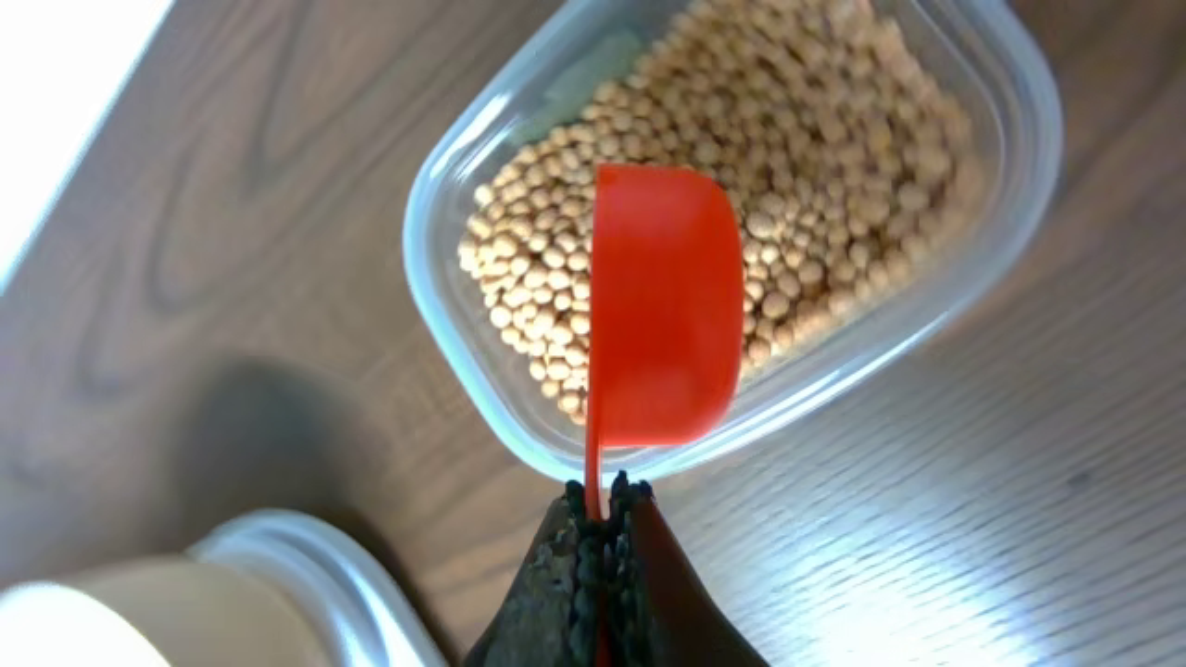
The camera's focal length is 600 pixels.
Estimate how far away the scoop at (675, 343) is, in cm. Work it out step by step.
Actual span ≈ 2.5 cm
Endpoints: (592, 341), (741, 346)
Span in the image = √((741 − 592)² + (346 − 341)²) = 149 px
Distance from the camera = focal length × actual span / span in the image = 600 × 2.5 / 149 = 10.1 cm
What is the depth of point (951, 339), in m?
0.195
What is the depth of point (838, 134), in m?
0.160
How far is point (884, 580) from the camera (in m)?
0.209
